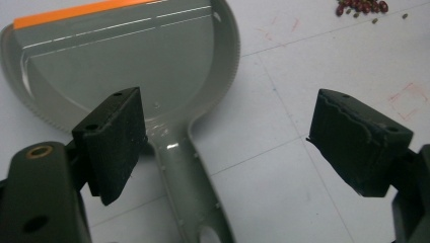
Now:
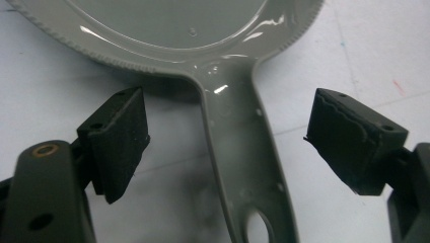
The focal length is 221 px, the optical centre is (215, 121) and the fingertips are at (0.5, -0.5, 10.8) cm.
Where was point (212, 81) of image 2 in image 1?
[164, 140]
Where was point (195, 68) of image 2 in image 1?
[152, 135]
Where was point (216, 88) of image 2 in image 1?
[166, 145]
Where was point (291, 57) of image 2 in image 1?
[233, 107]
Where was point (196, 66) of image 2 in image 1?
[153, 133]
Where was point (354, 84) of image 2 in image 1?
[290, 117]
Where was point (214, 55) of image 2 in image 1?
[167, 120]
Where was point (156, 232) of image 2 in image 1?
out of view
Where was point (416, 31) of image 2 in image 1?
[335, 68]
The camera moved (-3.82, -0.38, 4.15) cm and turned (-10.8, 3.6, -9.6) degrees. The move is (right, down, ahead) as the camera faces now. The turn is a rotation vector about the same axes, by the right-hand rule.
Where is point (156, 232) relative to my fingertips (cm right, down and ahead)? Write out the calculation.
Same point in image 1: out of view, so can't triangulate
Estimated depth ≈ 11.4 cm
Right of the camera = (x − centre x) × depth ÷ focal length = (156 − 215) × 11.4 ÷ 221 = -3.0 cm
Down from the camera = (y − centre y) × depth ÷ focal length = (232 − 121) × 11.4 ÷ 221 = 5.7 cm
From the fingertips = (right, down, depth) − fingertips = (-3.0, 5.7, 11.4) − (0.5, -0.5, 10.8) = (-3.5, 6.2, 0.6) cm
Would the fingertips close on that exact spot? no
